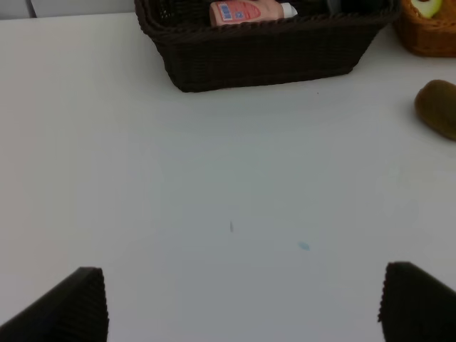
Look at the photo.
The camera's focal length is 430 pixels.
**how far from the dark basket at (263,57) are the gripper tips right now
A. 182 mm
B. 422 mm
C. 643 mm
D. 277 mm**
B. 422 mm

